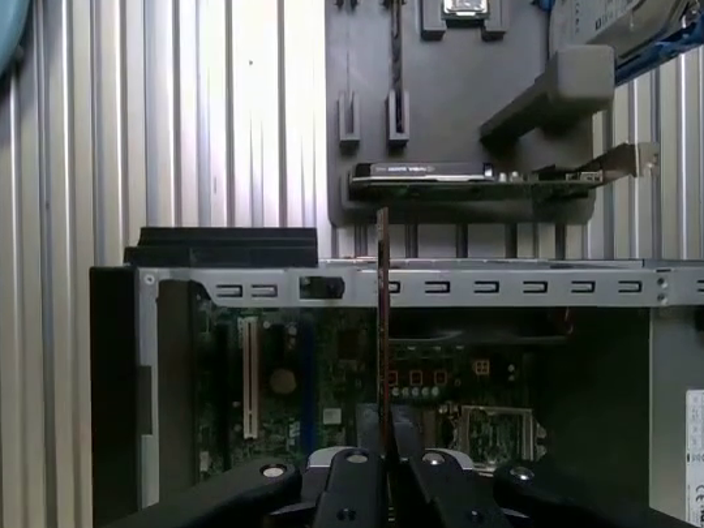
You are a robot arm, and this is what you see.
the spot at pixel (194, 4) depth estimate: 386 mm
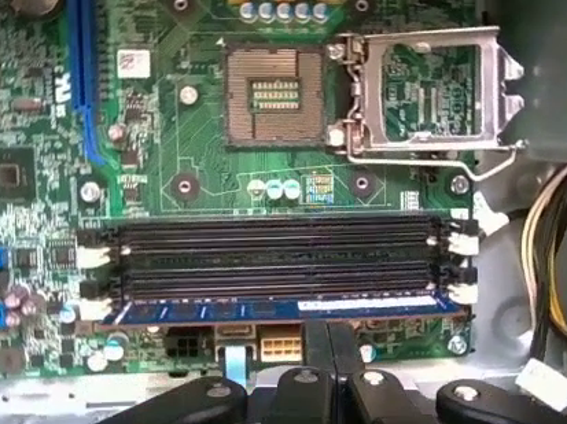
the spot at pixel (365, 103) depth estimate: 219 mm
